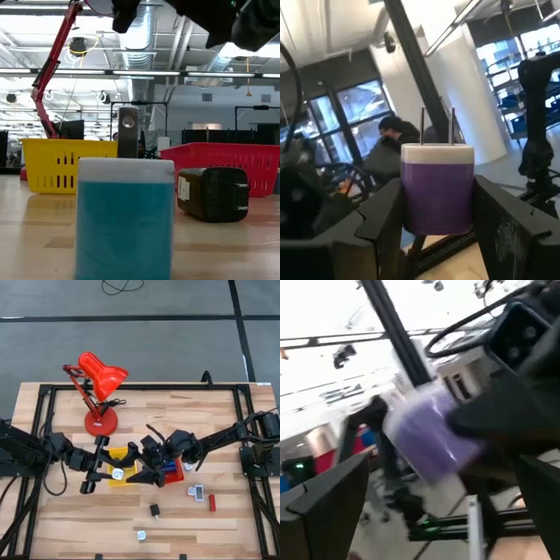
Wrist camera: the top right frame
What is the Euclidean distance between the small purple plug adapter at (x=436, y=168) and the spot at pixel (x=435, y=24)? roughly 15.0 feet
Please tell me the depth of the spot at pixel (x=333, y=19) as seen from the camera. roughly 11.6 feet
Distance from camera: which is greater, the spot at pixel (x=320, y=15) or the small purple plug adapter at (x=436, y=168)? the spot at pixel (x=320, y=15)
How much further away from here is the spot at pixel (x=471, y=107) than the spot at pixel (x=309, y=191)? roughly 13.8 feet
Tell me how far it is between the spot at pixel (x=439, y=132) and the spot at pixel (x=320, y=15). roughly 11.4 feet
